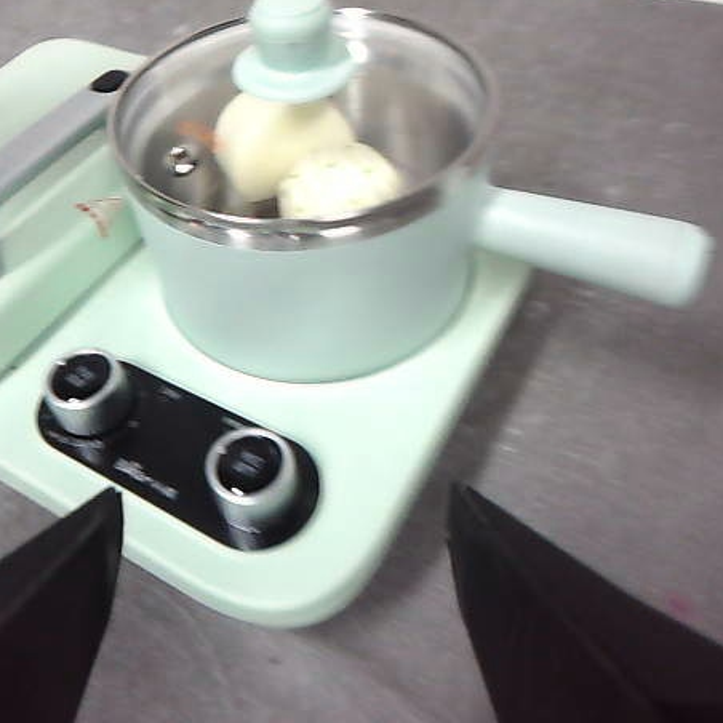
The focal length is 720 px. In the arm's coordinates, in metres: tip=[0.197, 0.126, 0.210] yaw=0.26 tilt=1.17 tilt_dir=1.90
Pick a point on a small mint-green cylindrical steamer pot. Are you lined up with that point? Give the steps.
Small mint-green cylindrical steamer pot: at (309, 299)
Going straight down, the gripper lands: below the picture
Gap right in the picture ≈ -0.002 m
Gap up in the picture ≈ 0.138 m
Picture right, in the arm's axes = (cos(yaw), sin(yaw)) = (cos(0.26), sin(0.26)) = (0.966, 0.257)
Picture up, in the arm's axes = (-sin(yaw), cos(yaw)) = (-0.257, 0.966)
Move = gap right × picture right + gap up × picture up = -0.002 × (0.966, 0.257) + 0.138 × (-0.257, 0.966) = (-0.037, 0.133) m
Target = tip + move = (0.197, 0.126) + (-0.037, 0.133) = (0.160, 0.259) m
Length of the move = √((-0.037)² + 0.133²) = 0.138 m
Lined up (within 0.02 m)? 0.138 ≥ 0.02, so no
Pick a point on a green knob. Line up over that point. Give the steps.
Green knob: at (290, 34)
Going straight down, the gripper lands: below the picture
Gap right in the picture ≈ 0.001 m
Gap up in the picture ≈ 0.202 m
Picture right, in the arm's axes = (cos(yaw), sin(yaw)) = (cos(0.26), sin(0.26)) = (0.966, 0.257)
Picture up, in the arm's axes = (-sin(yaw), cos(yaw)) = (-0.257, 0.966)
Move = gap right × picture right + gap up × picture up = 0.001 × (0.966, 0.257) + 0.202 × (-0.257, 0.966) = (-0.051, 0.195) m
Target = tip + move = (0.197, 0.126) + (-0.051, 0.195) = (0.146, 0.321) m
Length of the move = √((-0.051)² + 0.195²) = 0.202 m
Lined up to begin with (within 0.02 m)? 0.202 ≥ 0.02, so no
